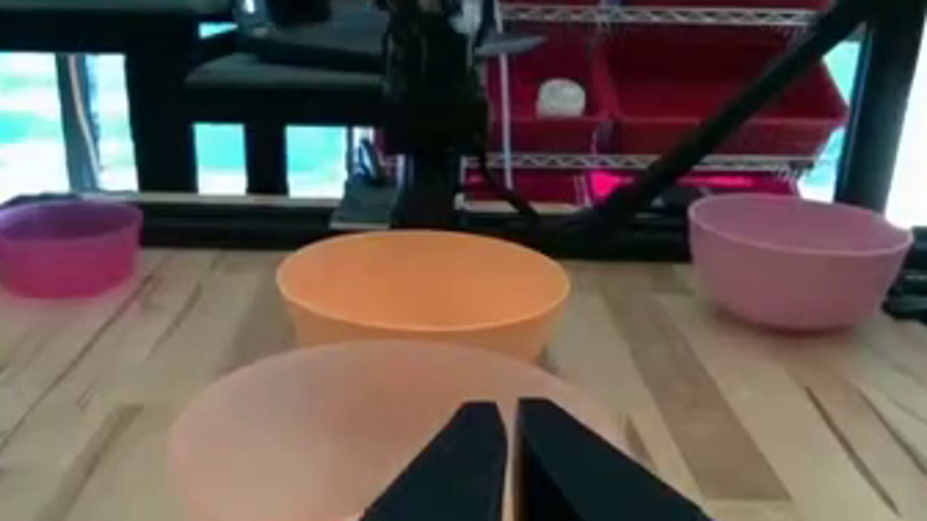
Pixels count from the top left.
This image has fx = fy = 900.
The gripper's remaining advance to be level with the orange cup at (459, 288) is 42.9 cm.
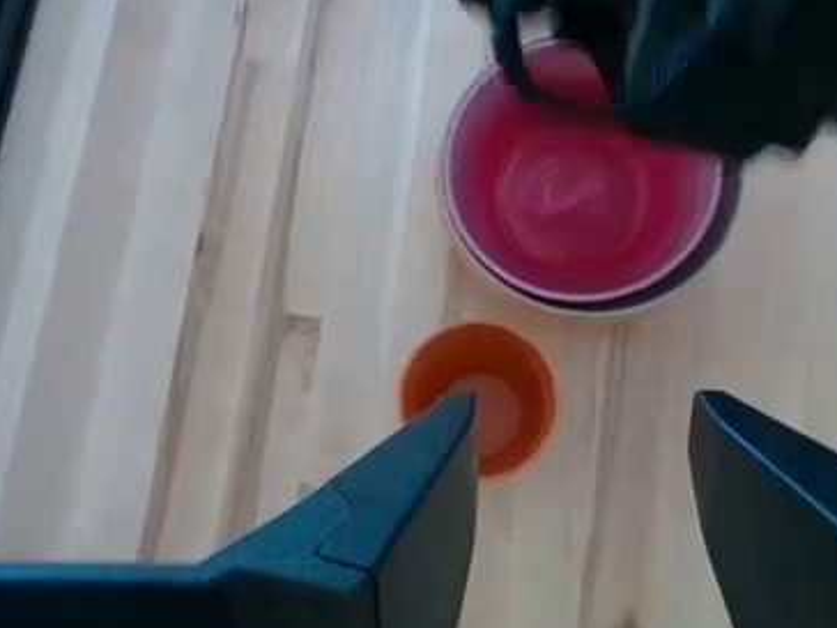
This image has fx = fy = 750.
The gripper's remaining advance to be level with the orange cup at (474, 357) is 26.4 cm.
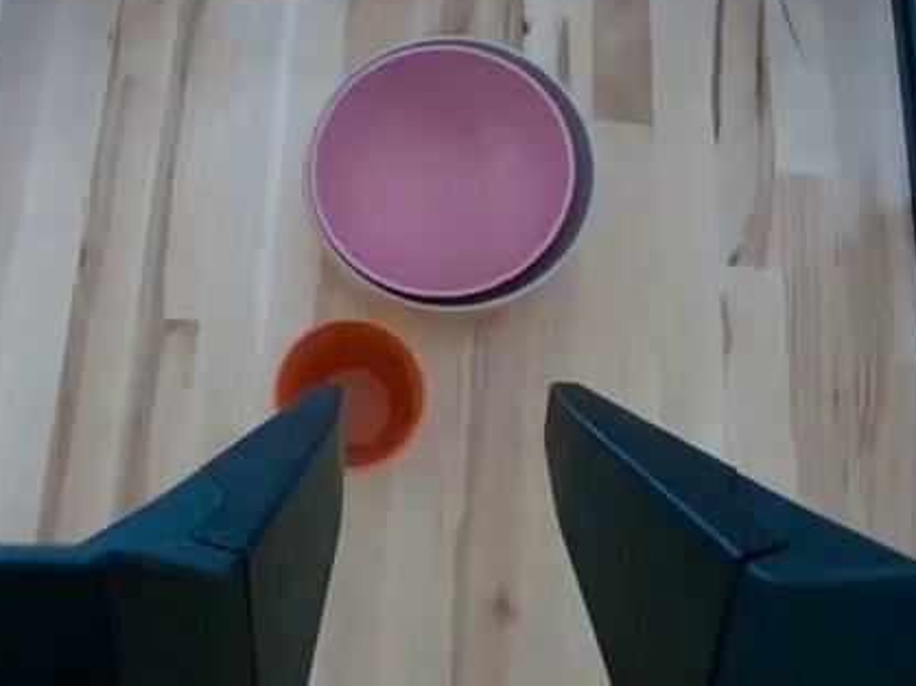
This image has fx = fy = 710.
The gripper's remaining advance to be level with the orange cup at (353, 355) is 27.3 cm.
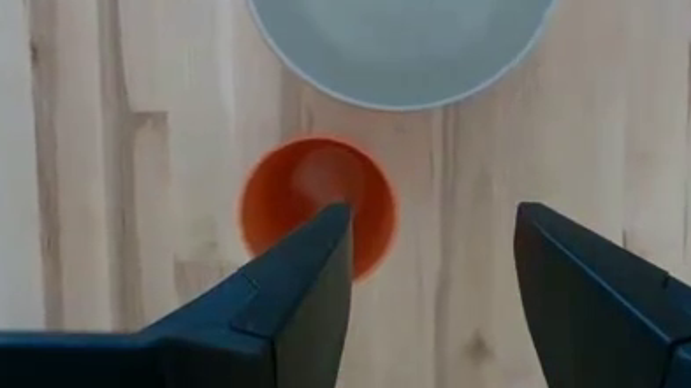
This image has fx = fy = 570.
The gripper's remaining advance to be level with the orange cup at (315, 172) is 22.6 cm.
